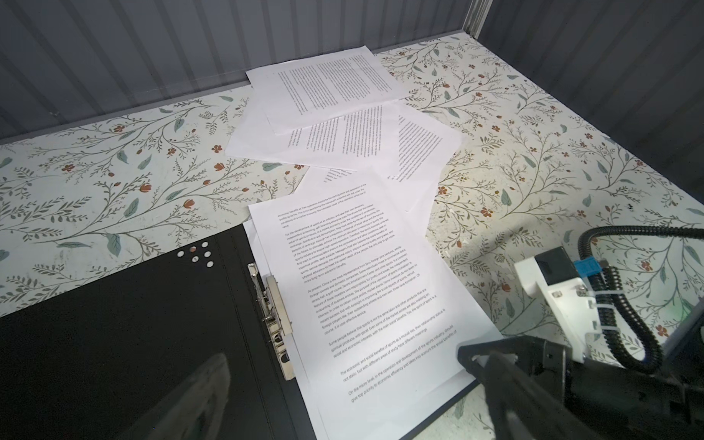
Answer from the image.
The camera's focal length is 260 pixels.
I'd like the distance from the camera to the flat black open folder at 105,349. Approximately 282 mm.
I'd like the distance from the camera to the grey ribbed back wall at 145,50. Approximately 458 mm.
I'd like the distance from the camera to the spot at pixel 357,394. Approximately 276 mm.
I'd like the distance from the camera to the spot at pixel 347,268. Approximately 346 mm.
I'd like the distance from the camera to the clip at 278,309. Approximately 293 mm.
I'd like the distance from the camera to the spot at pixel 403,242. Approximately 373 mm.
